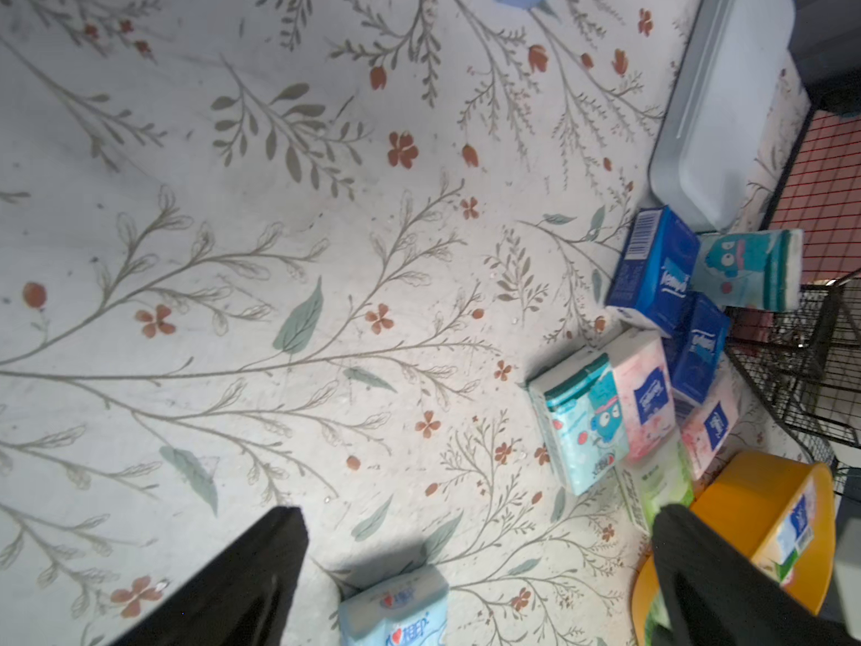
the dark blue packet at [659, 275] left or right of hand:
Right.
gripper approach offset of the dark blue packet at [659, 275]:
17 centimeters.
